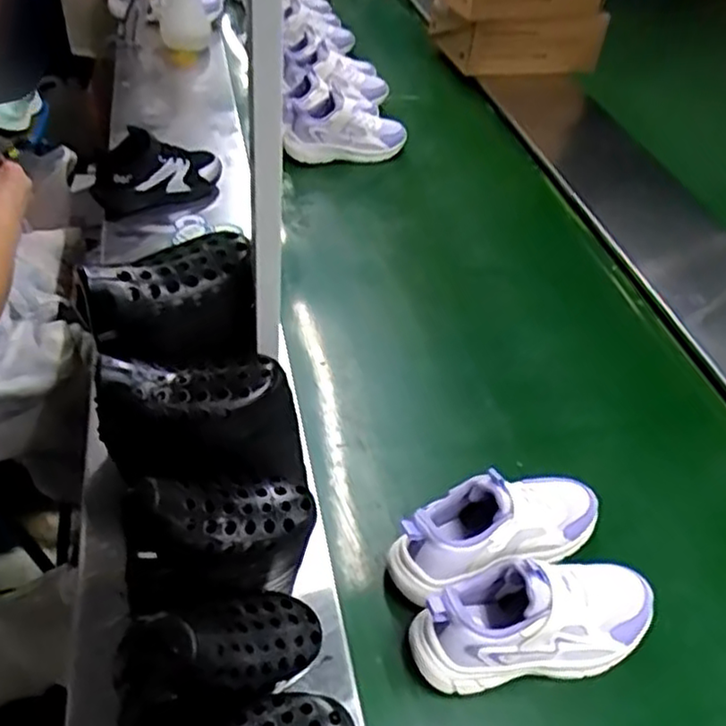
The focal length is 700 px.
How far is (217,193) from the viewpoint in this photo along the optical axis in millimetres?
1183

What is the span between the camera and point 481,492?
0.68 meters

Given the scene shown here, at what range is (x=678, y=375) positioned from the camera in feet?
3.10

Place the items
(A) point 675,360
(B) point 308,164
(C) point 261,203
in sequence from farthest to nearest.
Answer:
(B) point 308,164 > (A) point 675,360 > (C) point 261,203

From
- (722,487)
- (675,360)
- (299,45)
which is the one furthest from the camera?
(299,45)

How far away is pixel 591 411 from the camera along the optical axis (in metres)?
0.89

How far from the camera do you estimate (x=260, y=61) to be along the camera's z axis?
0.42 meters

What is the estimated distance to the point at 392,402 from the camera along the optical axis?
34.83 inches

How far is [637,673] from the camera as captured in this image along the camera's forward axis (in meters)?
0.67

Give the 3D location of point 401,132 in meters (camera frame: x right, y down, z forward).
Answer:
(0.074, -0.436, 1.329)

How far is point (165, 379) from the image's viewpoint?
1.779ft

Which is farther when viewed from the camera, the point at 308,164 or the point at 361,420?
the point at 308,164

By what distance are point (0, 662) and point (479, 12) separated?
1453 millimetres

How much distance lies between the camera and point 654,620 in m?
0.69

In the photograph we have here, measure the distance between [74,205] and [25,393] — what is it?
68.7 centimetres

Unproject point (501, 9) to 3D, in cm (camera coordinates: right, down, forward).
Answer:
(29.0, -74.1, 147.2)

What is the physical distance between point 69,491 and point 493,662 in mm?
920

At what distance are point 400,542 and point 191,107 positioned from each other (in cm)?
122.7

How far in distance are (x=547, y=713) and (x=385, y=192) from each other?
1023 mm

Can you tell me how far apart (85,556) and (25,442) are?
17.52 inches

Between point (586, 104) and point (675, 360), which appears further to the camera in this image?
point (586, 104)

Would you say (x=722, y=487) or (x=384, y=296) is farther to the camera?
(x=384, y=296)

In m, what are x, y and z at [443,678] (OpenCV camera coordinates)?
(0.071, 0.279, 0.622)
